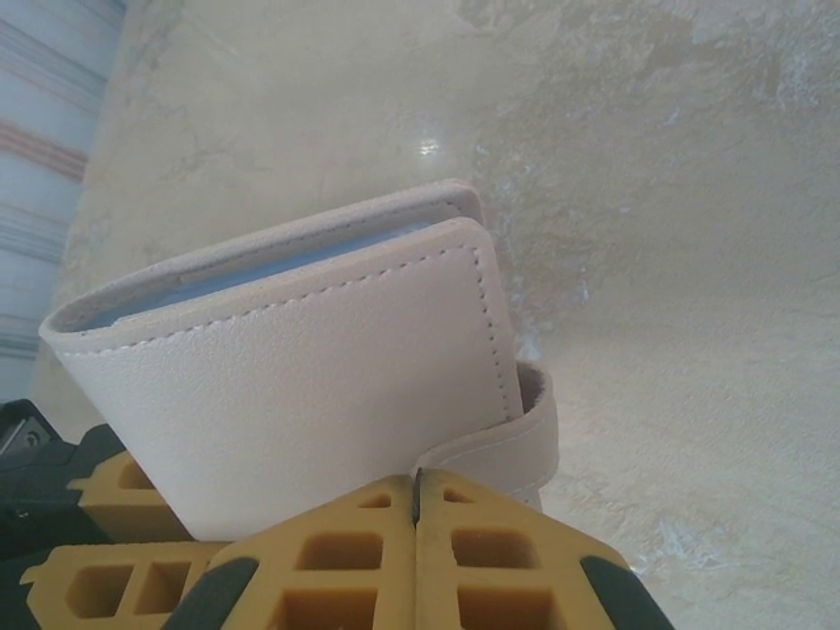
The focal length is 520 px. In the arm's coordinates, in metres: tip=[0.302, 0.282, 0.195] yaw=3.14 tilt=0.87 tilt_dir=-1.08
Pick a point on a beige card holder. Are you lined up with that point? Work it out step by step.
Beige card holder: at (301, 368)
Going straight down, the gripper lands at: (612, 473)
Gap right in the image ≈ -0.010 m
Gap up in the image ≈ 0.022 m
Image right, in the arm's axes = (cos(yaw), sin(yaw)) = (cos(3.14), sin(3.14)) = (-1.000, 0.002)
Image up, in the arm's axes = (-sin(yaw), cos(yaw)) = (-0.002, -1.000)
Move = gap right · image right + gap up · image up = -0.010 · (-1.000, 0.002) + 0.022 · (-0.002, -1.000) = (0.010, -0.022) m
Target = tip + move = (0.302, 0.282) + (0.010, -0.022) = (0.312, 0.260) m
Distance to move = √(0.010² + (-0.022)²) = 0.024 m
Lined up (within 0.02 m)? 0.024 ≥ 0.02, so no
